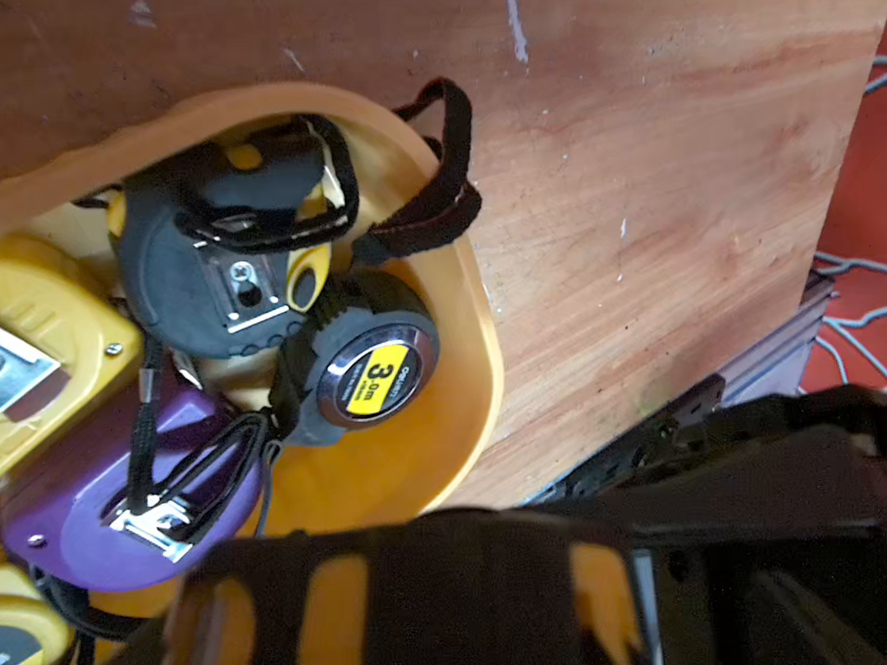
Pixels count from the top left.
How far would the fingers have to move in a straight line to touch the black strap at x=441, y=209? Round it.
Around 10 centimeters to the black strap at x=441, y=209.
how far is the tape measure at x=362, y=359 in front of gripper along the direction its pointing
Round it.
11 centimeters in the pointing direction.
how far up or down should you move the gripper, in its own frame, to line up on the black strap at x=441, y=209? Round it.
Move 4 centimeters up.
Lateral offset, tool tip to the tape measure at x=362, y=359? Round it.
It's 5 centimeters left.
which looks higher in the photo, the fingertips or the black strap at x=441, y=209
In the photo, the black strap at x=441, y=209 appears higher than the fingertips.
